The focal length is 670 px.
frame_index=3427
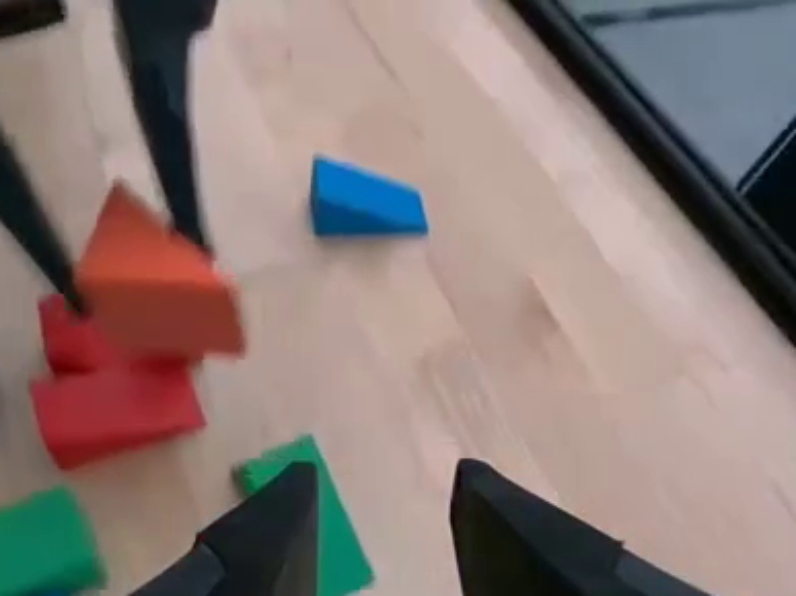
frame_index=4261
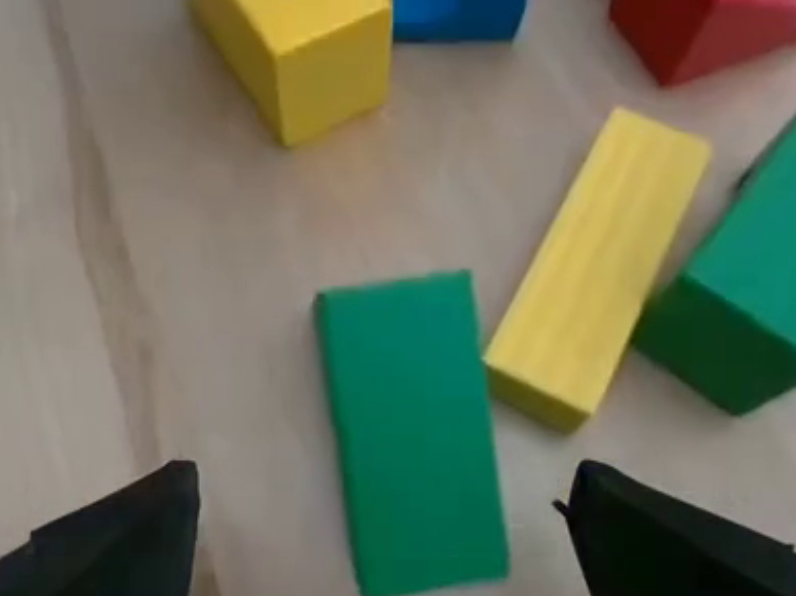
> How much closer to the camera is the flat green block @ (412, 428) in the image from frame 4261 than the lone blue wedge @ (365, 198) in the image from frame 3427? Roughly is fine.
20 centimeters
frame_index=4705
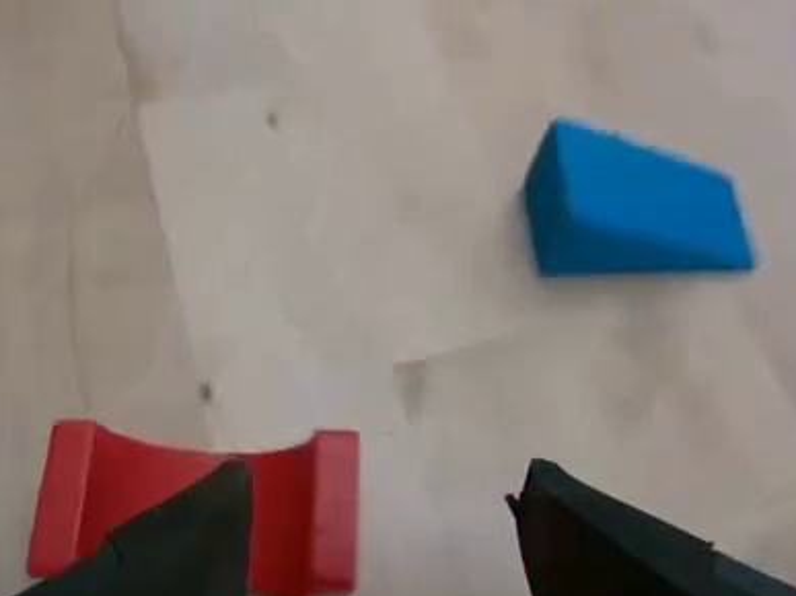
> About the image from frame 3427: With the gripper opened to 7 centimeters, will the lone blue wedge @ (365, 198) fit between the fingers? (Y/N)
Y
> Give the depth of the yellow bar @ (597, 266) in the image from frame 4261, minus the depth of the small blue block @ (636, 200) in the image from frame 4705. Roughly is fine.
-2 centimeters
